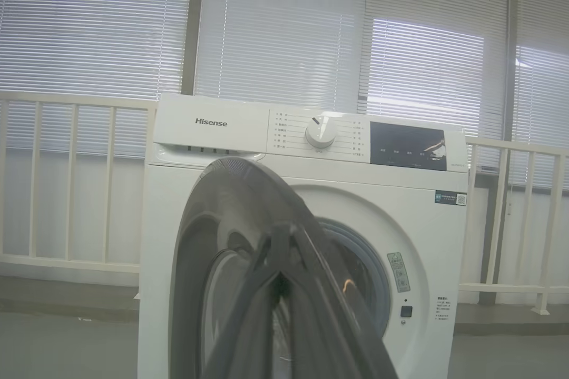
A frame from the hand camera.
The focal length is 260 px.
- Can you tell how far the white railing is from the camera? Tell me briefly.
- Maybe 110.5 centimetres.
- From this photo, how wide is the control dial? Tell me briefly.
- That'd be about 5.5 centimetres.
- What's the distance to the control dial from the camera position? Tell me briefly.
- Roughly 44.9 centimetres.
